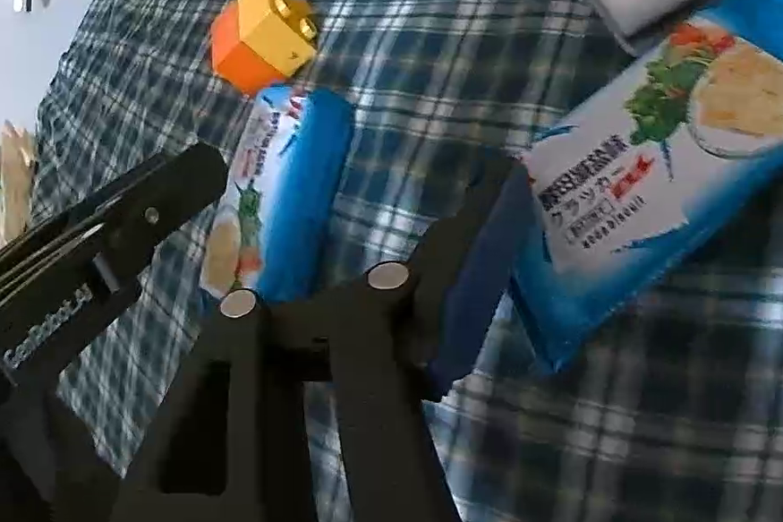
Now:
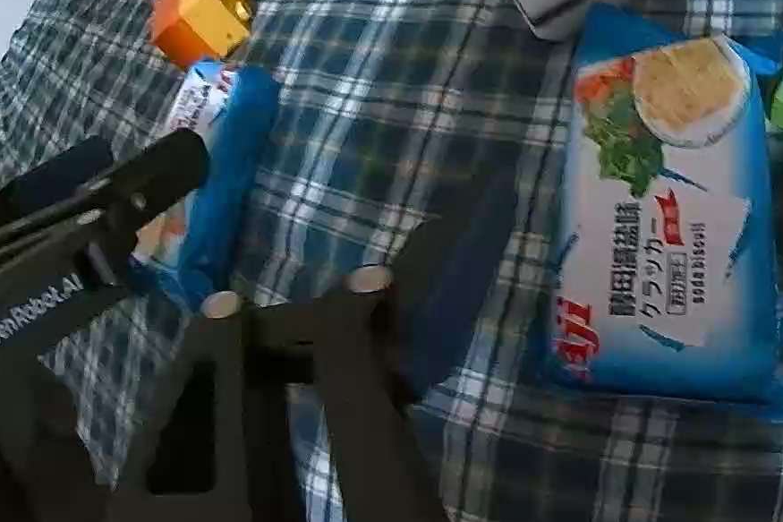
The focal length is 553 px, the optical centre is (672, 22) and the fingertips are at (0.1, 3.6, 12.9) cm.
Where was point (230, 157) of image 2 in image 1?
[305, 185]
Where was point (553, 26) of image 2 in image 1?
[650, 40]
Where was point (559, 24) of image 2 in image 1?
[657, 38]
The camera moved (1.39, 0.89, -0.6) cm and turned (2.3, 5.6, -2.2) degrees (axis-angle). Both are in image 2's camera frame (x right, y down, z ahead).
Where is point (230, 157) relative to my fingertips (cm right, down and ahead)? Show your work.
In image 1: (305, 185)
Lens distortion: too large to triangulate
Depth ≈ 13.3 cm
Right of the camera ≈ -14.4 cm
Down from the camera ≈ 4.4 cm
From the fingertips = (right, down, depth) - fingertips = (-14.4, 4.4, 13.3) - (0.1, 3.6, 12.9) = (-14.5, 0.8, 0.4) cm
Between the fingers? no
